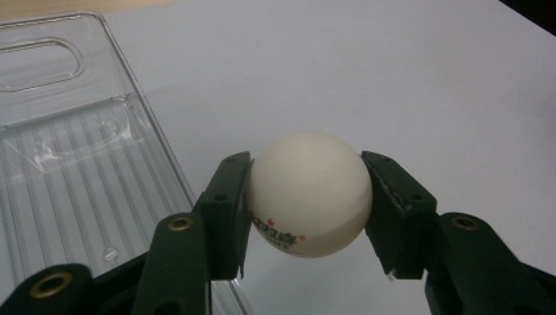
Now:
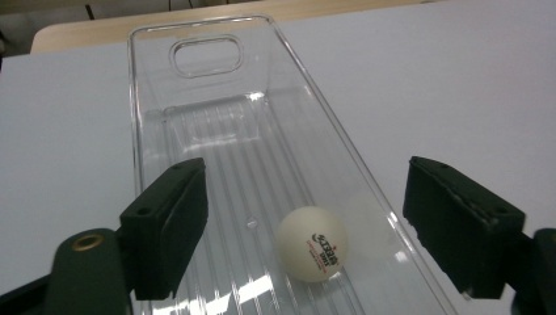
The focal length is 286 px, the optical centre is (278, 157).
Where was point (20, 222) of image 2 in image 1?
out of view
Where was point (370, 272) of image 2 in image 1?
[242, 278]
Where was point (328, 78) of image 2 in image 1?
[201, 70]
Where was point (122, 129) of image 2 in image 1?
out of view
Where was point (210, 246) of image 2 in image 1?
hidden
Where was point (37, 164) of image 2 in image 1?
out of view
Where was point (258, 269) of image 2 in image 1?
hidden
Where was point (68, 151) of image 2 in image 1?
out of view
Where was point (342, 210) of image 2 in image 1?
hidden
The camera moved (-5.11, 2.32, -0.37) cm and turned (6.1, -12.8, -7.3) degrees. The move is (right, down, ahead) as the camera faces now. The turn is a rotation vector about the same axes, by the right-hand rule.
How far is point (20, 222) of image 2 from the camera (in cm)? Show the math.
In image 1: out of view, so can't triangulate
Depth by eye ~ 18.4 cm
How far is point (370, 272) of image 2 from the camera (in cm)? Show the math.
In image 1: (242, 278)
Lens distortion: small
With the camera's turn undone = (242, 278) rotated by (-6.1, 12.8, 7.3) degrees = (288, 313)
Parallax in x = 288 - 370 = -82 px
Pixels from centre = 288 - 278 = 10 px
Depth = (focal length * move right - pixels from centre * move ahead) / parallax = (286 * (-5.11) - 10 * (-0.37)) / (-82) = (-1461.46 - (-3.7)) / (-82) = -1457.76 / (-82) = 17.8 cm
